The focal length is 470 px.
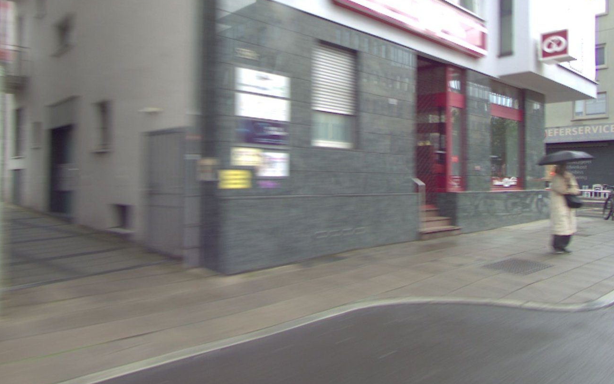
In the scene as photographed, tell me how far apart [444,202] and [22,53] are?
43.2ft

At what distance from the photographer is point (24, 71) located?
14.2 meters

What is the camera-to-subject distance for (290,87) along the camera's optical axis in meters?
7.46

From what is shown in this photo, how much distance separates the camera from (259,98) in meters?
7.00

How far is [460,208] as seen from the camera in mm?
11223

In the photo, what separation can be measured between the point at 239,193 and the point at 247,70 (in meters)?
1.74

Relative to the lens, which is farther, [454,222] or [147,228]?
[454,222]

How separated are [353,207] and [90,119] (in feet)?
20.2

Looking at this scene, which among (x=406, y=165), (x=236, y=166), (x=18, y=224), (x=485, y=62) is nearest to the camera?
(x=236, y=166)

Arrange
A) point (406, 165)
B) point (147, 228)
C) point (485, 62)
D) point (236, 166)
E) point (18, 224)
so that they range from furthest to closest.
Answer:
point (485, 62) > point (18, 224) > point (406, 165) > point (147, 228) > point (236, 166)

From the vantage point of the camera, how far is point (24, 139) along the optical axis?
14.2 m

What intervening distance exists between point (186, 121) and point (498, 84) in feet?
34.1

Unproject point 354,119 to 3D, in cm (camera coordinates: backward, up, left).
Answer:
(-884, 131, -87)

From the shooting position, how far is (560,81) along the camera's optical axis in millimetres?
14101

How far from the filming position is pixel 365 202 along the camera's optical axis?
866 cm

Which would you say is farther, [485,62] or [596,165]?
[596,165]

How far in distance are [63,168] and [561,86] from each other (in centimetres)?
1470

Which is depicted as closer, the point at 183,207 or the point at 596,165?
the point at 183,207

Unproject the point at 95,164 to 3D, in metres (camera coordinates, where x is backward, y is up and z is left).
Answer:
(-9.91, 0.57, 4.62)

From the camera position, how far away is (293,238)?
734 cm

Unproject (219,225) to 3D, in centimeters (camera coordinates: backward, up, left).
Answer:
(-655, -46, 124)

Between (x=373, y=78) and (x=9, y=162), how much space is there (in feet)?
44.5

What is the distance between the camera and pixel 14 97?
50.0 ft
